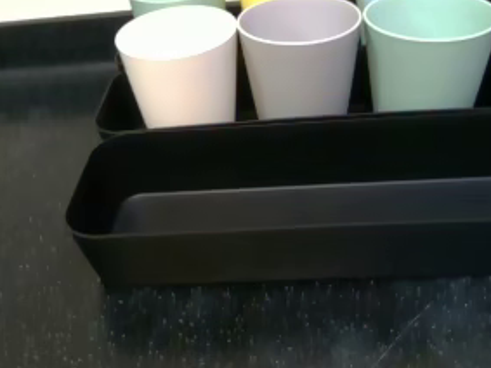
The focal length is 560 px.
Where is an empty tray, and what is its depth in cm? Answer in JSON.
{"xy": [344, 256], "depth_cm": 26.5}
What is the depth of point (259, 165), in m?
0.335
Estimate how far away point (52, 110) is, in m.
0.451
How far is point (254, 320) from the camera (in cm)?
27.0
